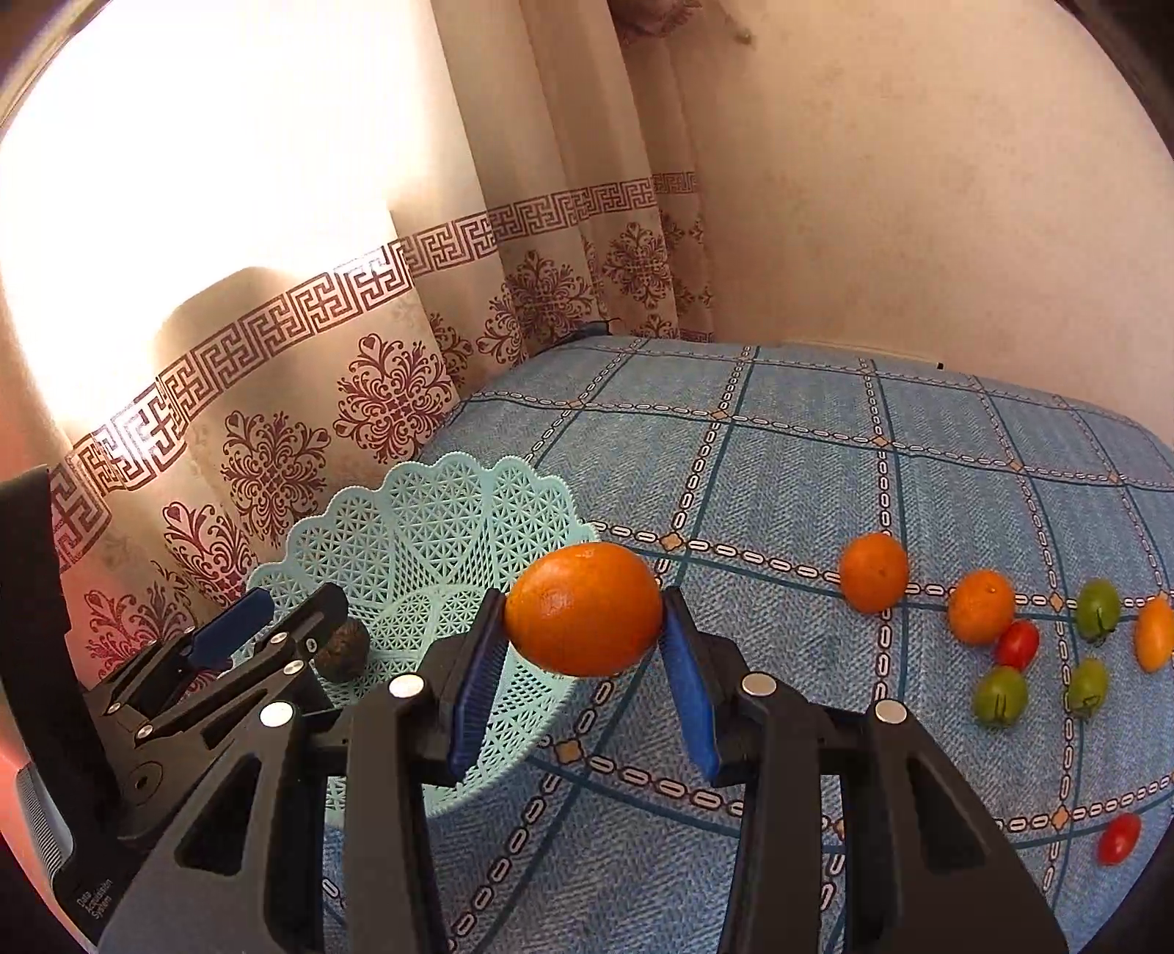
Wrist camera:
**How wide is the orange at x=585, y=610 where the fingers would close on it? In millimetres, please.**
approximately 37 mm

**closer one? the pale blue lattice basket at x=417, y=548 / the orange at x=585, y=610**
the orange

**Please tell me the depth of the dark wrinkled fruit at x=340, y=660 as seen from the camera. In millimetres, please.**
approximately 201 mm

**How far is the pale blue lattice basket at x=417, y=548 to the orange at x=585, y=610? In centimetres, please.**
approximately 20.4 cm

